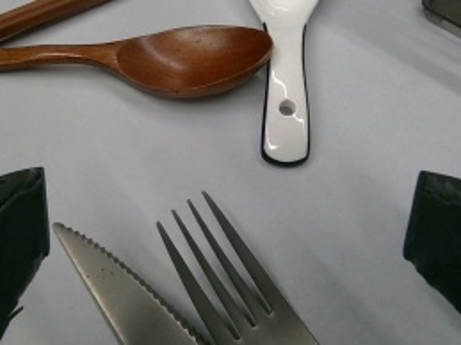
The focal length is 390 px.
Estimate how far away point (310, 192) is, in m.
0.13
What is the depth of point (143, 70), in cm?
15.9
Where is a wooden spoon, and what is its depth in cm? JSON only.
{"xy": [191, 61], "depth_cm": 15.8}
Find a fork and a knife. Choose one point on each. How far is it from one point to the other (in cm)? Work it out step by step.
Fork: at (264, 338), depth ≈ 10.7 cm
Knife: at (159, 340), depth ≈ 10.8 cm
Difference in the image plane ≈ 2.9 cm
Depth difference = 10.8 − 10.7 = 0.1 cm
Distance = √(difference in the image plane² + depth difference²) = √(2.9² + 0.1²) = 2.9 cm
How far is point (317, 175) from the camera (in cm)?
13.7
